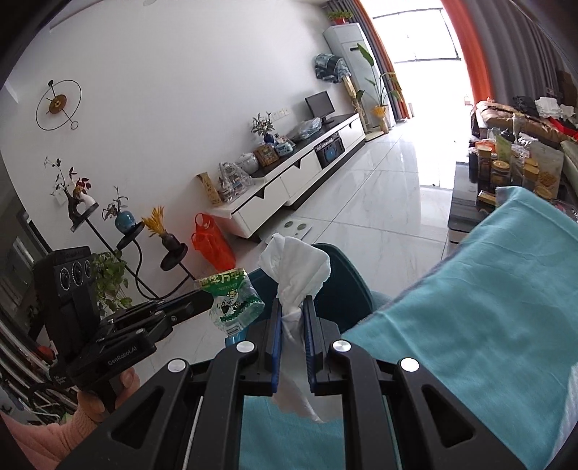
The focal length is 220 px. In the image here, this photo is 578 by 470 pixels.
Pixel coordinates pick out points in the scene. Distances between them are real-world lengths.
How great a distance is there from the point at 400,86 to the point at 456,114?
0.920 m

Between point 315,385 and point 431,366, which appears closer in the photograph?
point 315,385

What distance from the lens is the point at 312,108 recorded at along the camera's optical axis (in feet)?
6.392

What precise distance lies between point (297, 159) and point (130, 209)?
4.135 feet

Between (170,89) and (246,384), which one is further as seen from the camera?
(170,89)

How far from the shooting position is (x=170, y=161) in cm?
126.4

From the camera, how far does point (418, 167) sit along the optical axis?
1534mm

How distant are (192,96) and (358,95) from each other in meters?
1.938

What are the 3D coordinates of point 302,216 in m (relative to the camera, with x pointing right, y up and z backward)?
(0.079, 0.243, -1.602)

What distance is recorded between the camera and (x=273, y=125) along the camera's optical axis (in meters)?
1.761

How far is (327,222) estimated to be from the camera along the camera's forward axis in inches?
56.51

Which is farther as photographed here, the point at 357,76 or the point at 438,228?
the point at 357,76

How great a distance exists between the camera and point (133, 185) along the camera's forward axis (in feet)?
3.718

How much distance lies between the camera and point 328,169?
1.864m

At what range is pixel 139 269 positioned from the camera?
1233mm

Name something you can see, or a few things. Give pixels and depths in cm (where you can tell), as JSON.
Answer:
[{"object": "table", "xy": [488, 307]}, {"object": "crumpled white tissue", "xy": [294, 266], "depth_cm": 12.3}]

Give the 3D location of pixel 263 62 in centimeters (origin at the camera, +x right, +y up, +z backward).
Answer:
(-25.8, 174.0, -150.1)

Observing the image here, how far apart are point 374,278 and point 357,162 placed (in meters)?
1.418
